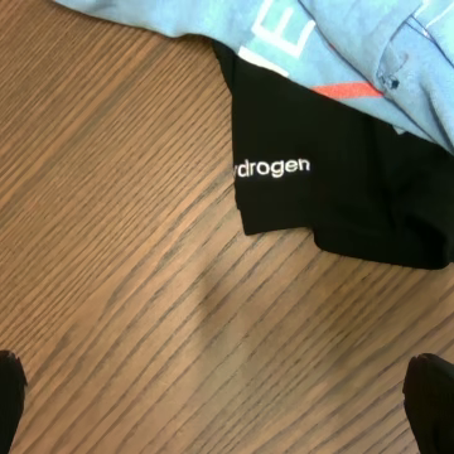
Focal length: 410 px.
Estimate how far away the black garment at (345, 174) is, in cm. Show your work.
True span ~ 7.0 cm
Endpoints: (315, 239), (372, 117)
Apparent span = sqrt((372 - 315)**2 + (239 - 117)**2) = 135 px
Depth = focal length * true span / apparent span = 410 * 7.0 / 135 = 21.3 cm
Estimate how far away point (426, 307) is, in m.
0.215
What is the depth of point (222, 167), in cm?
23.9
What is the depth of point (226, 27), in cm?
22.5
